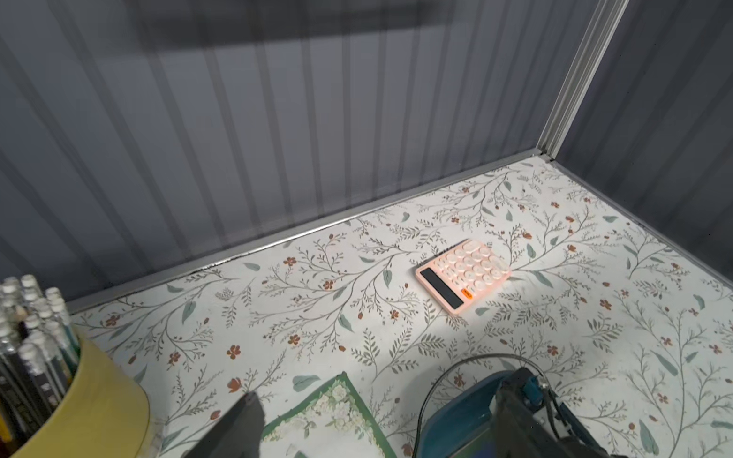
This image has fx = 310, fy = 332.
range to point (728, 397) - 374 mm
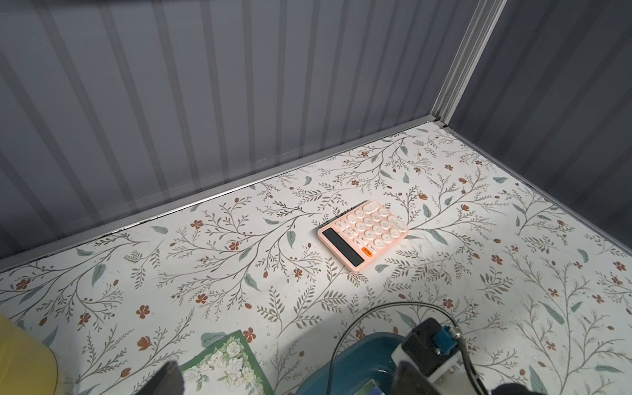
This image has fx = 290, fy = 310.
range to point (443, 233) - 505 mm
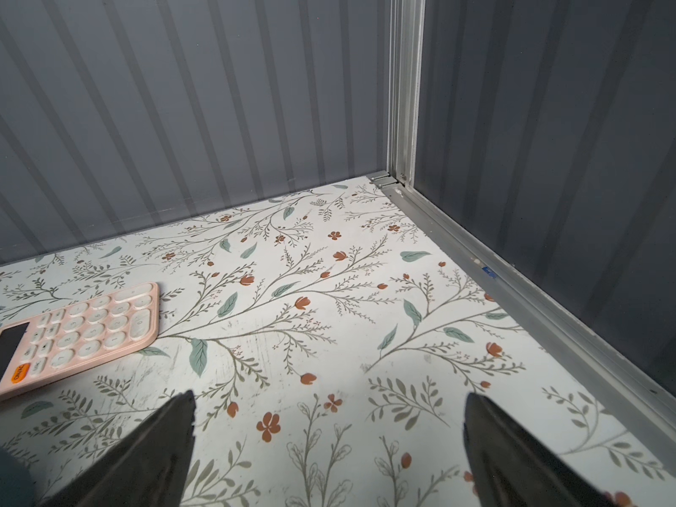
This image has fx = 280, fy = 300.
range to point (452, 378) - 212 mm
